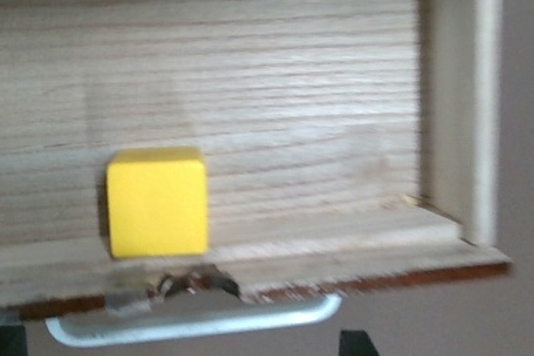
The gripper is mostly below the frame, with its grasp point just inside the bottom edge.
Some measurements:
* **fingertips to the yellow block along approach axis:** 11 cm
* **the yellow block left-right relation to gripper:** left
